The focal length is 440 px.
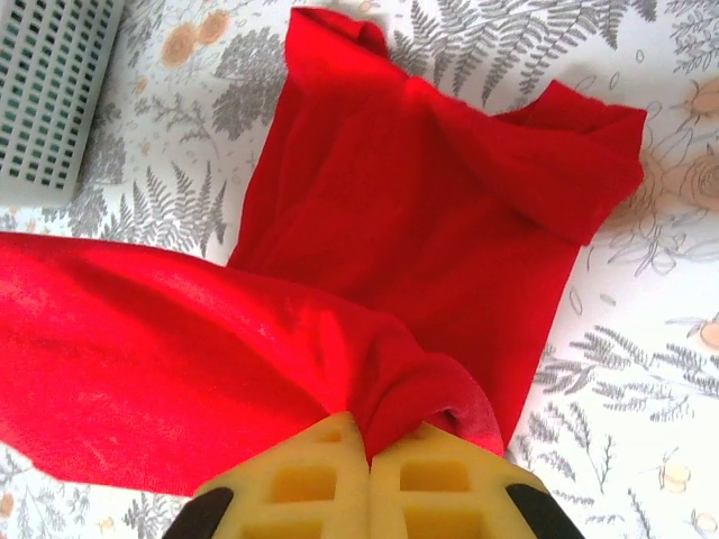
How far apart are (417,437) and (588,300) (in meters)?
0.162

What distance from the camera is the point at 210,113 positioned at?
1.144ft

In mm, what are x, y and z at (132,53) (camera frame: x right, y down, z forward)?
(-220, -206, 414)

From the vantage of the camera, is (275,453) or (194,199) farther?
(194,199)

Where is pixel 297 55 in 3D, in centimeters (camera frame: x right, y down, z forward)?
(-4.2, -13.8, 28.2)

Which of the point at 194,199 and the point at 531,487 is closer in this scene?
the point at 531,487

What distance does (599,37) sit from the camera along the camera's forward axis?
22.2 cm

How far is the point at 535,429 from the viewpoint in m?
0.209

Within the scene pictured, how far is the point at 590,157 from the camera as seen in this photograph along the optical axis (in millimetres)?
192

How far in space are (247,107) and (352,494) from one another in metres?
0.323

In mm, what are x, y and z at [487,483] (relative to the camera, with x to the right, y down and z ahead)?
(18, 31, 63)

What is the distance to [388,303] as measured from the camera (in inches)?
9.16

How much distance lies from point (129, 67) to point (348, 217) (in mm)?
308

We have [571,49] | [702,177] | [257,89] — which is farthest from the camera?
[257,89]

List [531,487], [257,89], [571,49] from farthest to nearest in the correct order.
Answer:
[257,89]
[571,49]
[531,487]

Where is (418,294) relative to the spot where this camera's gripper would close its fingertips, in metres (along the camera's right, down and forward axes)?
(0.028, -0.022, 0.135)

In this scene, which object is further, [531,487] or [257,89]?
[257,89]

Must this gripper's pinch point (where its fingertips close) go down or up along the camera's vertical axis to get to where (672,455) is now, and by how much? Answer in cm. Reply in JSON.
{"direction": "down", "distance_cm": 4.3}

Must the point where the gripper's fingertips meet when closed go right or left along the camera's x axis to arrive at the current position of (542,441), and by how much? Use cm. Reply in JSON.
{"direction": "right", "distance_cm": 8.4}

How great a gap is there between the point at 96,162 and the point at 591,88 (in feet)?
1.371

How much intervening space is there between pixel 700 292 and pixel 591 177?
0.223ft

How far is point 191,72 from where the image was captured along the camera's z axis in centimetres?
36.8

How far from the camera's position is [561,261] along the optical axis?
0.204m

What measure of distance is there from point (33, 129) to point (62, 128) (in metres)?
0.026

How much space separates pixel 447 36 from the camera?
26.2cm

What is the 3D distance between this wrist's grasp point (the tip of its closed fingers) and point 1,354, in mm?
125

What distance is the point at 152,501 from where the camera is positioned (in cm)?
31.6
